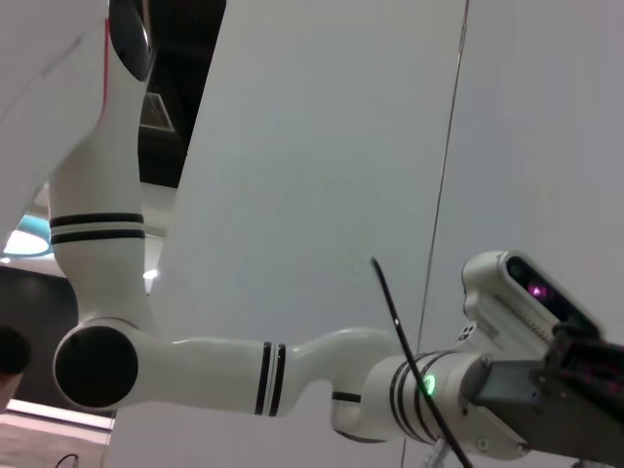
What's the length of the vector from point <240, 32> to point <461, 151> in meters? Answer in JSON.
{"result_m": 0.383}

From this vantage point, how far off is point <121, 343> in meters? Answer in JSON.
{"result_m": 0.448}

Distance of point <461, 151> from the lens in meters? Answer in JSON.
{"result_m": 0.867}

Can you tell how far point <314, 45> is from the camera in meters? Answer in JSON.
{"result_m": 0.907}

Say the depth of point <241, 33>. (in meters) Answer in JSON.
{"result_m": 0.912}

